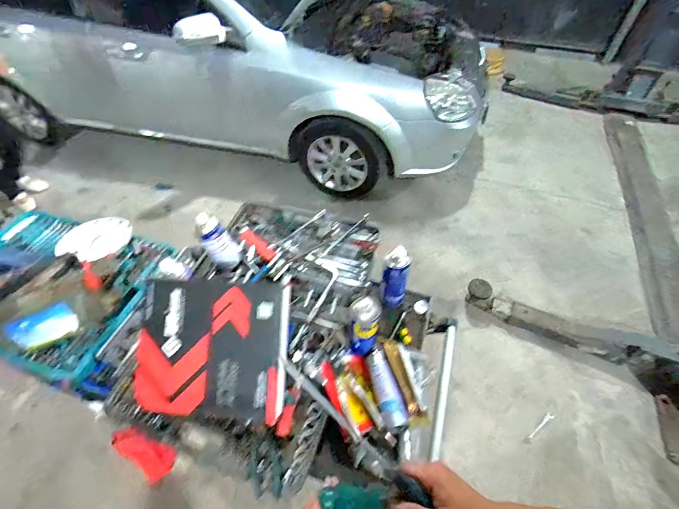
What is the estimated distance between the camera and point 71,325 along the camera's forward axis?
0.834 metres

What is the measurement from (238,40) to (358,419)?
2087 mm

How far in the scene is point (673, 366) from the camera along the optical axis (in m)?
1.451

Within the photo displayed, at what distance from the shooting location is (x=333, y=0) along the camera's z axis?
1.957 metres

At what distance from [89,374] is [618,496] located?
176.8 centimetres

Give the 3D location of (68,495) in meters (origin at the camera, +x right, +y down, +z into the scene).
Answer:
(-1.065, 0.950, 1.319)

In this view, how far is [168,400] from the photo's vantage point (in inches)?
26.31

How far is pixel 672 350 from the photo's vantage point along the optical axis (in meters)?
1.451

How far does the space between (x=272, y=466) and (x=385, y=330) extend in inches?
16.46

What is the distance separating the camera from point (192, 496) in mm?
1294

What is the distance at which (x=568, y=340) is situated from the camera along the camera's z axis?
5.495 ft

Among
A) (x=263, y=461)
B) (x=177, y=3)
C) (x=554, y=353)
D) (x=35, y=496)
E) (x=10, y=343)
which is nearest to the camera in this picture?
(x=263, y=461)

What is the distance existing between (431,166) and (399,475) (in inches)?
75.69

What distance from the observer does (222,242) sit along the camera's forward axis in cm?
93.3

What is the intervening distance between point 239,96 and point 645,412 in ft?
9.167

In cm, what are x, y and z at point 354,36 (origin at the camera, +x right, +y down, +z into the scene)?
(9.0, -132.9, 205.0)

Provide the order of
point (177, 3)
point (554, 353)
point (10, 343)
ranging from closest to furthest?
point (10, 343) < point (554, 353) < point (177, 3)

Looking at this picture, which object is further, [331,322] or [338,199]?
[338,199]

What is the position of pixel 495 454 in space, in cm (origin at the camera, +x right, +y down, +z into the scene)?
(63.1, 81.2, 136.2)

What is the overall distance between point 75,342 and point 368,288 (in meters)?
0.783

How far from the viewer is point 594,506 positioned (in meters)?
1.220

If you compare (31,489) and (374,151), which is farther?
(374,151)

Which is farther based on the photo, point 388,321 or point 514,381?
point 514,381
